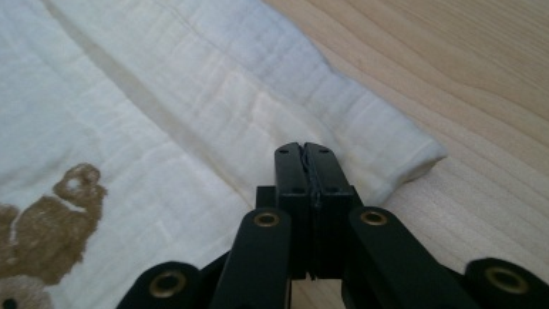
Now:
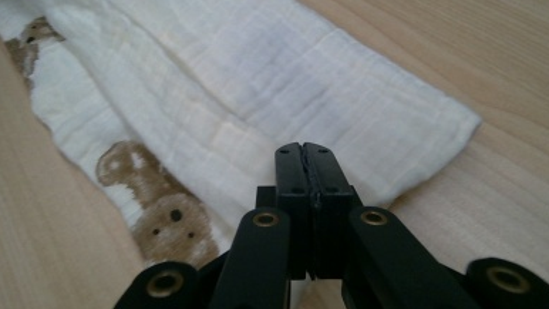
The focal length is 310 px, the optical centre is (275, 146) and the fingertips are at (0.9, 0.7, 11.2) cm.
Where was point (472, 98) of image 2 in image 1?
[446, 76]
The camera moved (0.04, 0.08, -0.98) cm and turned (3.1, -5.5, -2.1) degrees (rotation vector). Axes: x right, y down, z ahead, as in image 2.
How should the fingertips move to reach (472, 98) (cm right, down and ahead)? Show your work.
In image 1: (446, 76)
Lens distortion: small
Without the rotation = (446, 76) rotated by (-3.1, 5.5, 2.1) degrees = (487, 97)
Parallax in x = 487 - 472 = 15 px
Pixels from centre = 487 - 275 = 212 px
Depth = (focal length * move right - pixels from centre * move ahead) / parallax = (310 * 0.04 - 212 * (-0.98)) / 15 = (12.4 - (-207.76)) / 15 = 220.16 / 15 = 14.7 cm
Right of the camera ≈ 9.5 cm
Down from the camera ≈ -2.3 cm
From the fingertips = (right, down, depth) - fingertips = (9.5, -2.3, 14.7) - (0.9, 0.7, 11.2) = (8.6, -3.0, 3.5) cm
Would closing now pinch that exact spot? no
